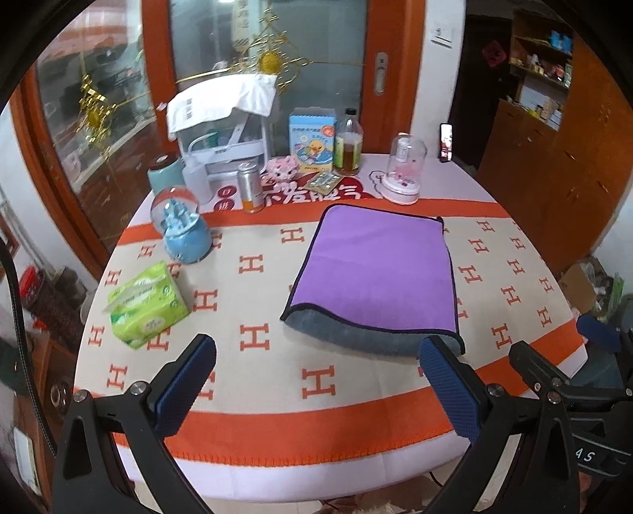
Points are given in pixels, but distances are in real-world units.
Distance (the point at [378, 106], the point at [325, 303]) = 0.703 metres
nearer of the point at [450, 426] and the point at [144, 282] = the point at [450, 426]
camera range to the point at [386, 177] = 0.583 metres
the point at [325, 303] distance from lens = 0.392 metres
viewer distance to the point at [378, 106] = 0.681 metres
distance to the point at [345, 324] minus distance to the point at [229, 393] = 0.063 metres
